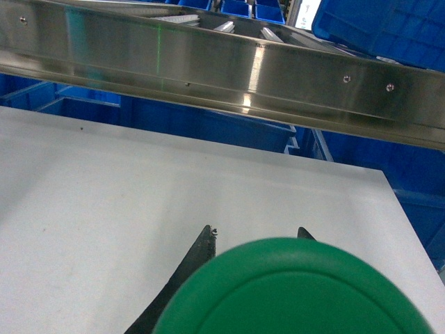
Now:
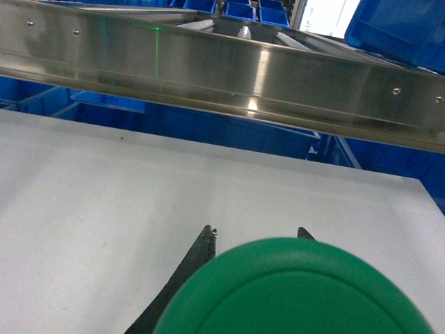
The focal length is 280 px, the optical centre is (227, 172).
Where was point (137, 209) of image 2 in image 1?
[86, 195]
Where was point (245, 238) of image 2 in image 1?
[191, 224]
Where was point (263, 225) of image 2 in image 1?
[213, 212]
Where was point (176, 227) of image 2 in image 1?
[123, 213]
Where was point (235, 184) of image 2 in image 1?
[190, 172]
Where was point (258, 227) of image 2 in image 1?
[206, 214]
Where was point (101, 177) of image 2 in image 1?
[55, 165]
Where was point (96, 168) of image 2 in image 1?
[52, 156]
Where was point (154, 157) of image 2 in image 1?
[113, 146]
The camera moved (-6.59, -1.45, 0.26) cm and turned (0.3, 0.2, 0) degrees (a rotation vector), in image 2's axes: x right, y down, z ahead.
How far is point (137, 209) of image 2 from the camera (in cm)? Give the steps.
In image 1: (86, 195)
Lens distortion: small
Without the rotation = (86, 195) rotated by (-0.3, -0.2, 0) degrees = (85, 197)
Shift in x = 85 − 137 = -52 px
Pixels from centre = 85 − 227 = -142 px
Depth = (focal length × move right − pixels from centre × move ahead) ÷ shift = (280 × (-6.59) − (-142) × 0.26) ÷ (-52) = (-1845.2 − (-36.92)) ÷ (-52) = -1808.28 ÷ (-52) = 34.8 cm
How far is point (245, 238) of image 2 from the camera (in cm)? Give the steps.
In image 1: (191, 224)
Lens distortion: small
Without the rotation = (191, 224) rotated by (-0.3, -0.2, 0) degrees = (190, 226)
Shift in x = 190 − 245 = -55 px
Pixels from centre = 190 − 227 = -37 px
Depth = (focal length × move right − pixels from centre × move ahead) ÷ shift = (280 × (-6.59) − (-37) × 0.26) ÷ (-55) = (-1845.2 − (-9.62)) ÷ (-55) = -1835.58 ÷ (-55) = 33.4 cm
